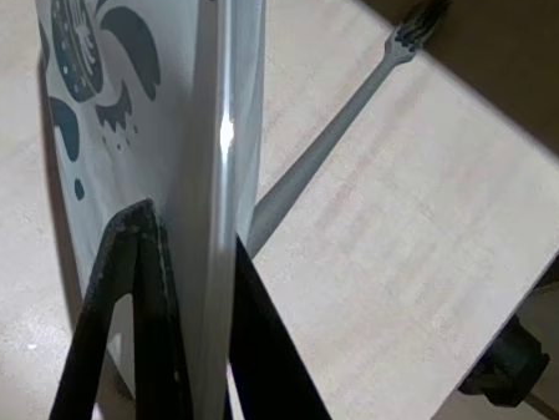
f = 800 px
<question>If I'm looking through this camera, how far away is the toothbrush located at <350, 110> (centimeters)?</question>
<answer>29.3 centimeters.</answer>
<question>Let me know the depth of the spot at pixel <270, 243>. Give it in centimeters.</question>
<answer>27.4 centimeters.</answer>
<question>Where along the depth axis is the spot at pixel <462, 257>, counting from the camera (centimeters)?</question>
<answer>29.0 centimeters.</answer>
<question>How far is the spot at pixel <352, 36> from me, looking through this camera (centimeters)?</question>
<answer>30.4 centimeters.</answer>
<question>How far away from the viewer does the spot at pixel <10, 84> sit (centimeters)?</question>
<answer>26.5 centimeters.</answer>
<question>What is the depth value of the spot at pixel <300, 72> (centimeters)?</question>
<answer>29.4 centimeters.</answer>
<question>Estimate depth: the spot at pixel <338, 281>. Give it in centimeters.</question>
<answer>27.6 centimeters.</answer>
